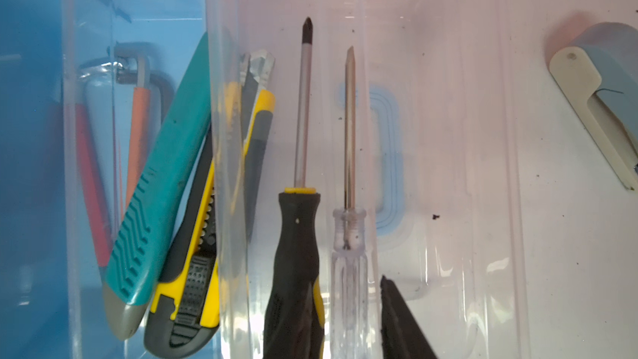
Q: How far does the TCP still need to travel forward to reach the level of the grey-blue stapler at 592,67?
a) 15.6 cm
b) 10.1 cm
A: a
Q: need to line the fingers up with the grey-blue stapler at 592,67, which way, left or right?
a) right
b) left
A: a
